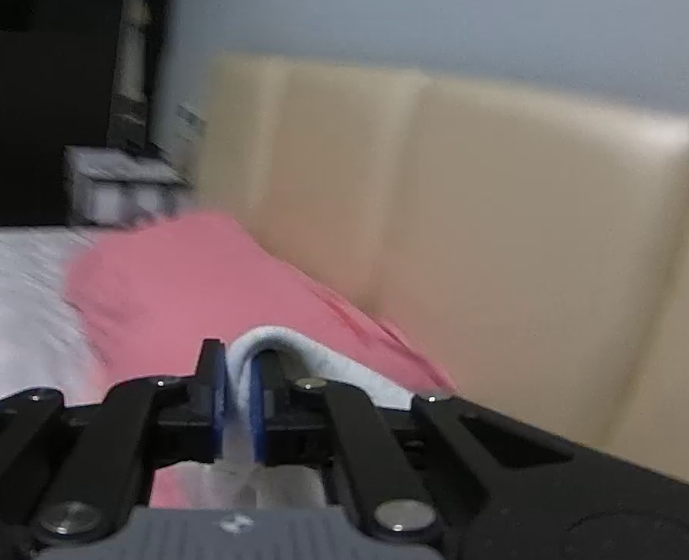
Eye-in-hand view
Which sits closer to the camera, pixel 504,328 or pixel 674,132, in this frame? pixel 674,132
Say how far pixel 457,327 is from pixel 504,328. Roughly is fine. 87 mm
Checking: how far is pixel 435,105 from pixel 391,310? Roughly is fine. 339 mm
What is the distance between pixel 324,83 and pixel 330,46, measured point to point? Roughly is fine. 215 mm
Between pixel 457,327 and pixel 330,46, which is further from where the shot was taken? pixel 330,46
Looking at this photo, what's the depth of pixel 435,105? Roughly is fine. 849 mm
Pixel 391,310 and pixel 324,83: which one is nearer to the camera? pixel 391,310
